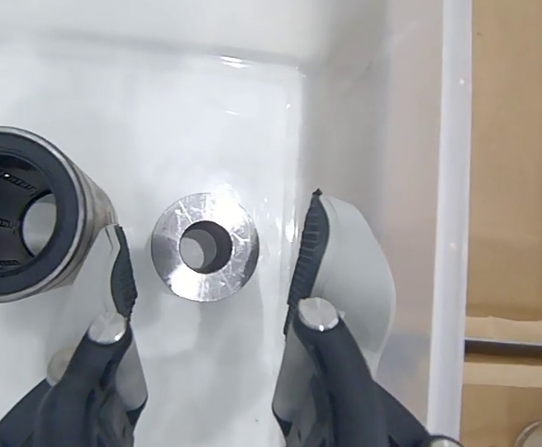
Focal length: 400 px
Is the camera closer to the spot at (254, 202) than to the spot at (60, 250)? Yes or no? No.
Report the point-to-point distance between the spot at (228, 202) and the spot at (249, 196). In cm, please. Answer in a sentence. Going straight from the spot at (228, 202) to the spot at (249, 196) covers 5.5 cm.
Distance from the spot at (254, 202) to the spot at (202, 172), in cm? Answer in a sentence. The segment joining the spot at (202, 172) and the spot at (254, 202) has a length of 2.9 cm.
